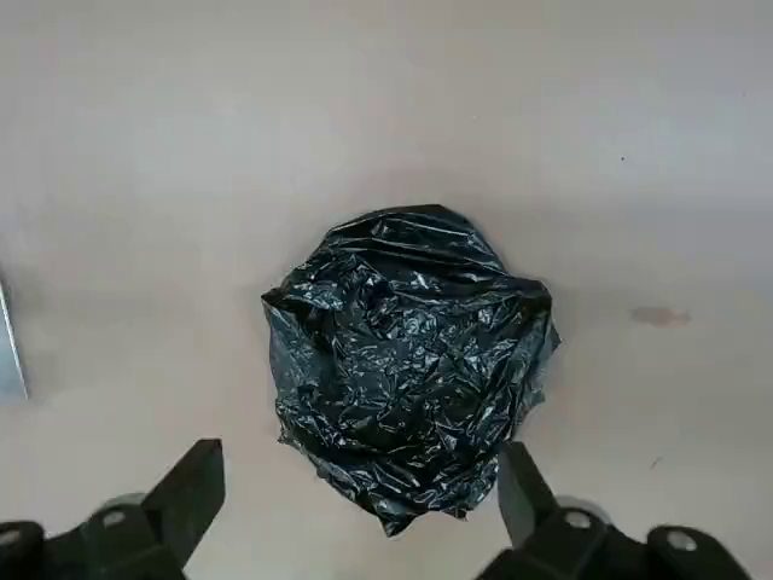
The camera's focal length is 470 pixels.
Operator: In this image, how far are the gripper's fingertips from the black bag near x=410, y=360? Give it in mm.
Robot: 422 millimetres
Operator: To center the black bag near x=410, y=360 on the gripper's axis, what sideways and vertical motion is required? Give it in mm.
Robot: 27 millimetres right, then 81 millimetres down
